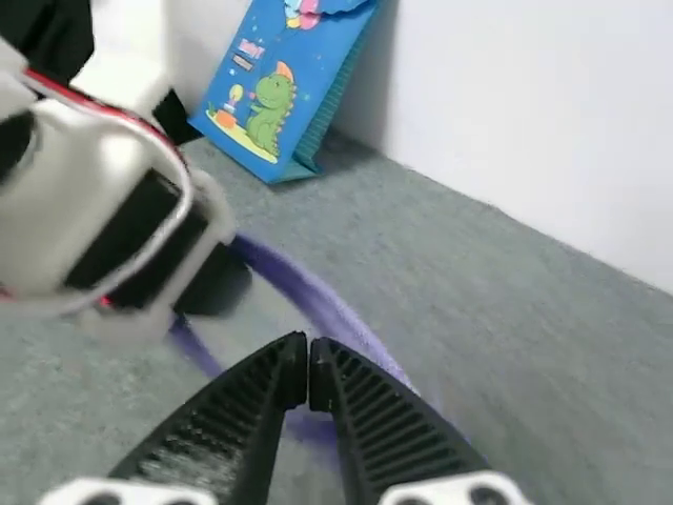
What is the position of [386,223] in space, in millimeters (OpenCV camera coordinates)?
(42, -32, 510)

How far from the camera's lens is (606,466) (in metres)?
0.315

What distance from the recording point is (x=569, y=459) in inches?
12.56

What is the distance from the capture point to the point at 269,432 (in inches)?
3.83

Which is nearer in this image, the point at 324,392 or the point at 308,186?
the point at 324,392

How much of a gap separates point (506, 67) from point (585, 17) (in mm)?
82

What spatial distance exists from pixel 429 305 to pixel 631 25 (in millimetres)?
272

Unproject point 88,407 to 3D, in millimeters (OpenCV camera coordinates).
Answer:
(-187, 112, 344)

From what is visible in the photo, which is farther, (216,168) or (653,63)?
(216,168)

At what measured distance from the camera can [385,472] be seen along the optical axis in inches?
3.22

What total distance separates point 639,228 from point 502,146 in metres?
0.151

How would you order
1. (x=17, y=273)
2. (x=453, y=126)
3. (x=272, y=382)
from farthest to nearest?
(x=453, y=126), (x=17, y=273), (x=272, y=382)

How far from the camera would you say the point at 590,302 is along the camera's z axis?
428 millimetres

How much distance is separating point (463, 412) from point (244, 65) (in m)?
0.500

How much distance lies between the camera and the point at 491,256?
47.3 centimetres

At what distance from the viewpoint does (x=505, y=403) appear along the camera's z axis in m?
0.350

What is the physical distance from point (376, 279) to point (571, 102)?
0.235 m

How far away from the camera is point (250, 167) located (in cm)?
57.1

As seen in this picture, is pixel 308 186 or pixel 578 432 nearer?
pixel 578 432

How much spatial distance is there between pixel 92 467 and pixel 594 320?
40.3 centimetres

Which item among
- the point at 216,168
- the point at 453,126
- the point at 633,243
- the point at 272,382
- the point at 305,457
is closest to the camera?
the point at 272,382

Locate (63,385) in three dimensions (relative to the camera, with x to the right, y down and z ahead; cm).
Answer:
(-21.3, 9.9, 35.7)

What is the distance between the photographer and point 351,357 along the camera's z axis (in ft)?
0.393
